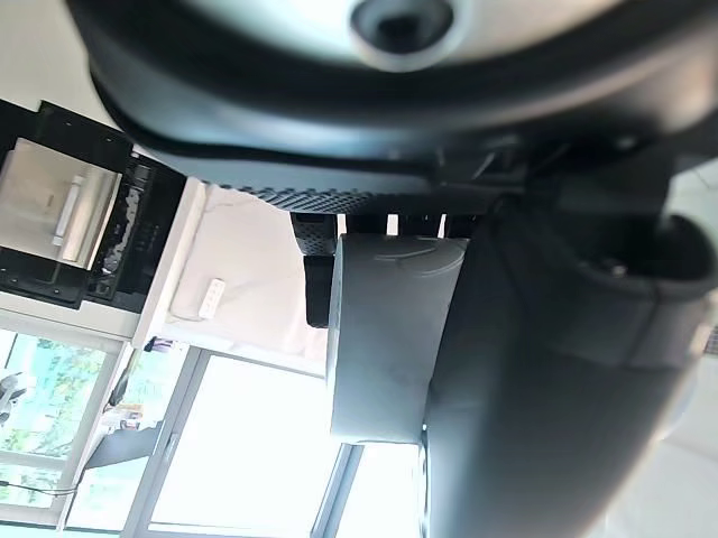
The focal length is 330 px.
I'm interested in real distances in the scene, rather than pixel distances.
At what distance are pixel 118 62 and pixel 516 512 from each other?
9.2cm

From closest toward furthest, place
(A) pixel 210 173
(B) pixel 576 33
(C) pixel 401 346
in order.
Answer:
1. (B) pixel 576 33
2. (A) pixel 210 173
3. (C) pixel 401 346

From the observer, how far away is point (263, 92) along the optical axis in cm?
4.5

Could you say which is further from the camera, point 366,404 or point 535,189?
point 366,404

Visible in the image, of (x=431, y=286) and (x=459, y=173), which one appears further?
(x=431, y=286)

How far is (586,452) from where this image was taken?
0.05 meters

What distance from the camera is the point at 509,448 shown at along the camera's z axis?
2.13 inches

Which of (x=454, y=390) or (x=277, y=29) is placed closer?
(x=277, y=29)

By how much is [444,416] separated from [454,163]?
0.05 metres

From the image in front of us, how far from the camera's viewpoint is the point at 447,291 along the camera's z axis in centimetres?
9.3

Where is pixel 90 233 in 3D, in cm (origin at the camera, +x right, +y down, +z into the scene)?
(-81.3, -15.0, 96.3)

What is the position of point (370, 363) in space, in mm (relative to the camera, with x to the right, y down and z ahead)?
(-1, 21, 92)

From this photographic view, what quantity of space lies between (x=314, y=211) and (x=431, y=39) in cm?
6.2

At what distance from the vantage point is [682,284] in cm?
4.0

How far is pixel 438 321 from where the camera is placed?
0.09 meters

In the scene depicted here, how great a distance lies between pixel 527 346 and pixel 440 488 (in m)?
0.04

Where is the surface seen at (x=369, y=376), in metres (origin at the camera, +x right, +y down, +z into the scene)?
(-0.001, 0.025, 0.092)

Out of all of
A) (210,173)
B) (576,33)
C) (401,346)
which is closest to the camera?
(576,33)

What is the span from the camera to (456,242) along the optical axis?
0.11 m

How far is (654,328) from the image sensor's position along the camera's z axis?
0.132 feet

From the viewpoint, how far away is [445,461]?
6.7cm

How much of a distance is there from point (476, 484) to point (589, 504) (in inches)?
0.69

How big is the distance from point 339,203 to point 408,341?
41 mm
